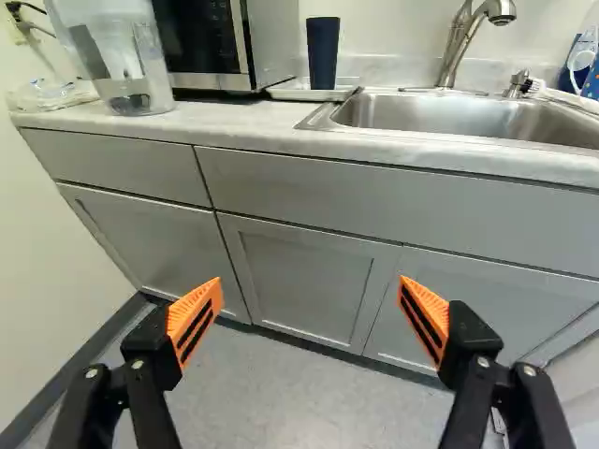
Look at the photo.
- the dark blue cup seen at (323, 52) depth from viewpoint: 58.5 cm
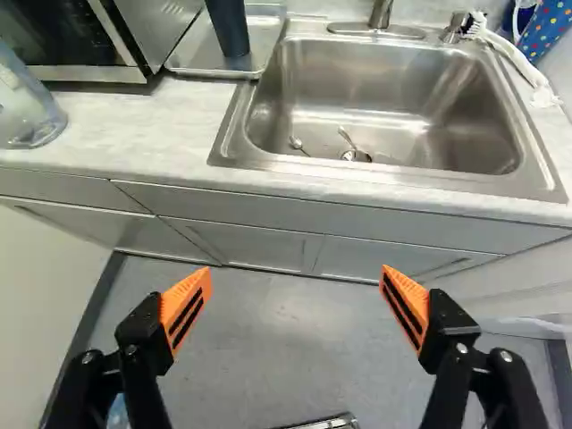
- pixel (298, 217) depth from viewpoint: 45.6 cm
